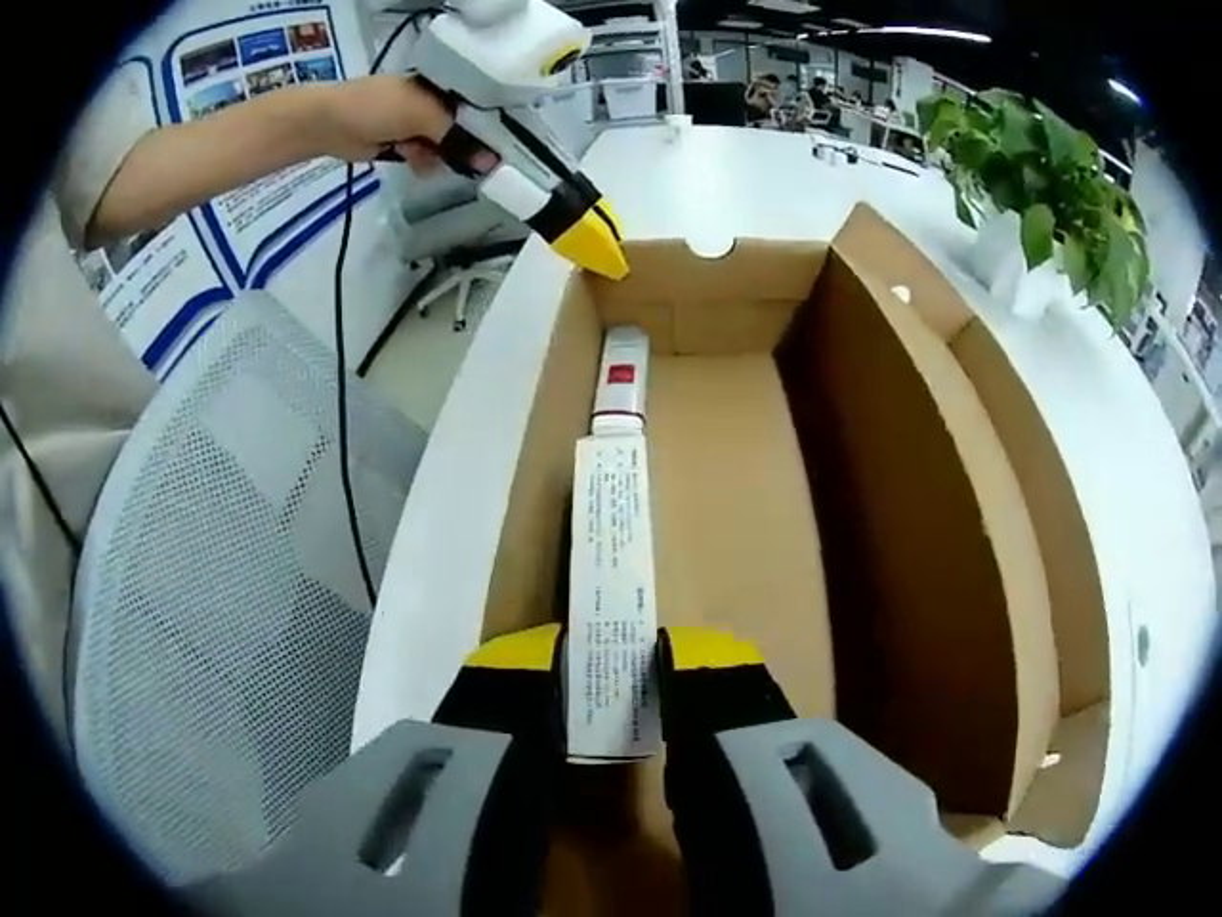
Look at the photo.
<question>For the long white carton, is its width over 6 centimeters? Reply YES or NO.</question>
<answer>NO</answer>
<question>How far is the long white carton from where the picture was taken? Report lengths in centimeters.</question>
<answer>12.7 centimeters</answer>
<question>From the camera, how far is the red label? Report lengths in centimeters.</question>
<answer>23.1 centimeters</answer>
